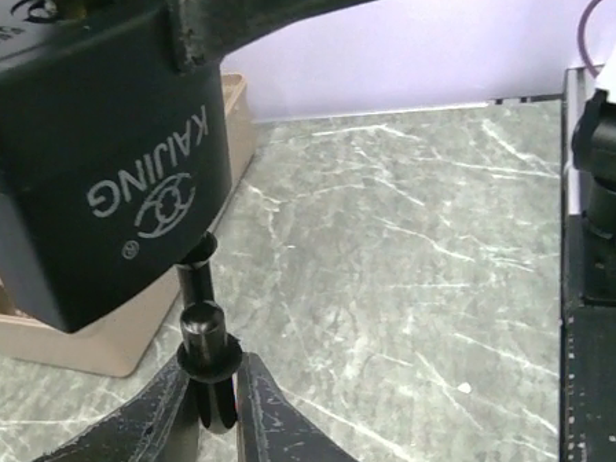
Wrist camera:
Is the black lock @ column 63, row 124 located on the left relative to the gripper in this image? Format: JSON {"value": true}
